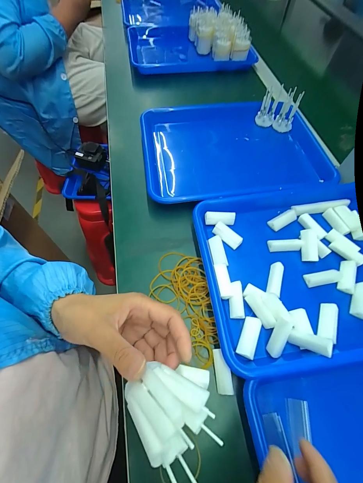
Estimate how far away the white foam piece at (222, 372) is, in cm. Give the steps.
Edge pixels: (219, 349), (226, 395)
Physical span ≈ 5.4 cm
Span in pixels = √((226 - 219)² + (395 - 349)²) = 47 px
Focal length ≈ 230 px
Depth = focal length × physical span / span in pixels = 230 × 5.4 / 47 = 26.4 cm
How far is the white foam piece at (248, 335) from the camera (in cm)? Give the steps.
Edge pixels: (255, 317), (244, 357)
Physical span ≈ 5.0 cm
Span in pixels = √((255 - 244)² + (357 - 317)²) = 41 px
Depth = focal length × physical span / span in pixels = 230 × 5.0 / 41 = 28.0 cm
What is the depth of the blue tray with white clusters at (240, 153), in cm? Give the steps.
Edge pixels: (146, 188), (337, 169)
Physical span ≈ 36.5 cm
Span in pixels = √((337 - 146)² + (188 - 169)²) = 192 px
Depth = focal length × physical span / span in pixels = 230 × 36.5 / 192 = 43.7 cm
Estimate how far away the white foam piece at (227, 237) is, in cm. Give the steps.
Edge pixels: (214, 225), (239, 245)
Physical span ≈ 4.8 cm
Span in pixels = √((239 - 214)² + (245 - 225)²) = 32 px
Depth = focal length × physical span / span in pixels = 230 × 4.8 / 32 = 34.5 cm
